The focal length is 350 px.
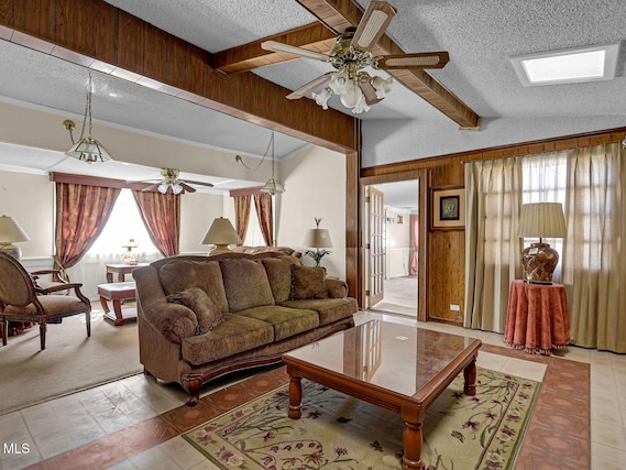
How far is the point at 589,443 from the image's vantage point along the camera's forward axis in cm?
207

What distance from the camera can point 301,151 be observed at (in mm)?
6770

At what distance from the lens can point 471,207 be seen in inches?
179

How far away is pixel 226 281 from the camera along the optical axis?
3.51 meters

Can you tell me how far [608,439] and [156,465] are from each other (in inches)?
103

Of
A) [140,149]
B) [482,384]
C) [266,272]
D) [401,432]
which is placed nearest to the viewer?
[401,432]

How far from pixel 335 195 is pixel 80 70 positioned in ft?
12.9

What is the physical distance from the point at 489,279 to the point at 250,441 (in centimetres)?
359

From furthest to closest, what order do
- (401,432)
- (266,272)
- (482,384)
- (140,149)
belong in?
(140,149), (266,272), (482,384), (401,432)

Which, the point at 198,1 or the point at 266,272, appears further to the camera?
the point at 266,272

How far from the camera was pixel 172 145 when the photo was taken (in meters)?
5.57

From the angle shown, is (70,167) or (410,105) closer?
(410,105)

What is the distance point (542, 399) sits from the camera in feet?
8.57

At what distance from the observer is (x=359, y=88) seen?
2276 millimetres

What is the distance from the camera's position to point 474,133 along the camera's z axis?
15.2 ft

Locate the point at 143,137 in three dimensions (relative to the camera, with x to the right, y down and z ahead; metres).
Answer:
(-2.57, -1.48, 5.18)

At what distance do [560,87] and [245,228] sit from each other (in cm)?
626

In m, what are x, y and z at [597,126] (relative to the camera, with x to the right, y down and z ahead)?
(3.03, -1.16, 3.77)

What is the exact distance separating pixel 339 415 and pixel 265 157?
557 centimetres

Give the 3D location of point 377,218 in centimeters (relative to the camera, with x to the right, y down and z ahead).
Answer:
(113, -29, 610)

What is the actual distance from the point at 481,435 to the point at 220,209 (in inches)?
288

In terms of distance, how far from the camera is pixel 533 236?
3.56 metres

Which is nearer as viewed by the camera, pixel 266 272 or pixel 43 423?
pixel 43 423
